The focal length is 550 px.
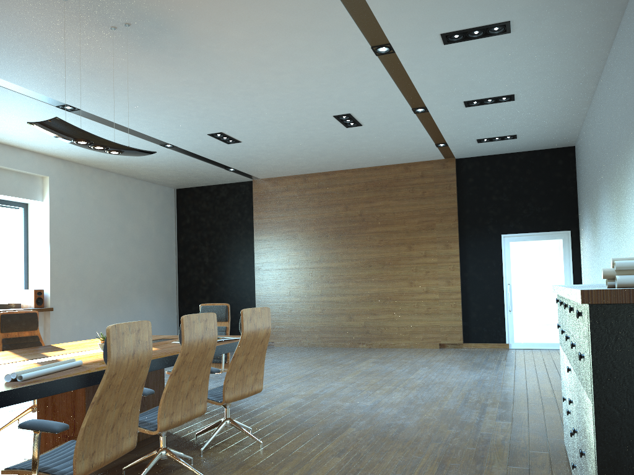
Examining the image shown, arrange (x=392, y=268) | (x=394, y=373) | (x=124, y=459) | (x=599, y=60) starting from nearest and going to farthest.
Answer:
1. (x=124, y=459)
2. (x=599, y=60)
3. (x=394, y=373)
4. (x=392, y=268)

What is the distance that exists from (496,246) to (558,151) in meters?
2.05

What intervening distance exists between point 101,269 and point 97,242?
20.7 inches

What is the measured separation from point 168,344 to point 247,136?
4733 millimetres

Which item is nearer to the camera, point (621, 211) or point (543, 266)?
point (621, 211)

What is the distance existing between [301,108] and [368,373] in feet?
12.6

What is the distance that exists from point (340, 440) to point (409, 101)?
15.5 feet

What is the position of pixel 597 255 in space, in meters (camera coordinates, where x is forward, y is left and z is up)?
(7.66, -3.92, 0.11)

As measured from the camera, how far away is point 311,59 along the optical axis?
5881 mm

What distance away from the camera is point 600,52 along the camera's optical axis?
5.93 meters

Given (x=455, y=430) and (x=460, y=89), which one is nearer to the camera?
(x=455, y=430)

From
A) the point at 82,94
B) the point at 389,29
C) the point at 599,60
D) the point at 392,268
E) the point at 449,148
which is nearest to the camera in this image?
the point at 389,29

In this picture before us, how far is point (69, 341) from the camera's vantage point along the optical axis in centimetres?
988

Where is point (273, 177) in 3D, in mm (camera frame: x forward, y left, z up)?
(12050, 959, 1883)

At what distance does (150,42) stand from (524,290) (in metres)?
7.86

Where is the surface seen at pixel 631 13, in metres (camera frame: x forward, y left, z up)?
(4.77, -2.73, 2.17)

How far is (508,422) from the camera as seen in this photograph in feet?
16.3

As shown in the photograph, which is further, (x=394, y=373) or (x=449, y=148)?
(x=449, y=148)

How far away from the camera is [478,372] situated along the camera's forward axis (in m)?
7.73

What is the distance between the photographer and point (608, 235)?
6.58 meters

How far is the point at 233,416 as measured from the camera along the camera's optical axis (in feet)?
18.1

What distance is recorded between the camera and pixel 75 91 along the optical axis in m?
6.61

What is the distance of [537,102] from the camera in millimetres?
7544
